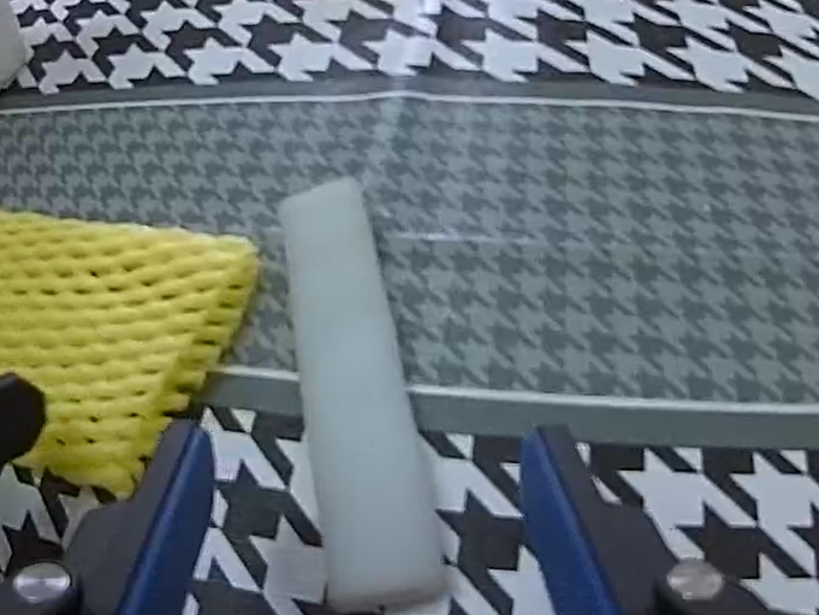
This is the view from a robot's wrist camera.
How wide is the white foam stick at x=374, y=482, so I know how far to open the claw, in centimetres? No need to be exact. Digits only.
2
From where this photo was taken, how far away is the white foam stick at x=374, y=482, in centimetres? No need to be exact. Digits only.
14
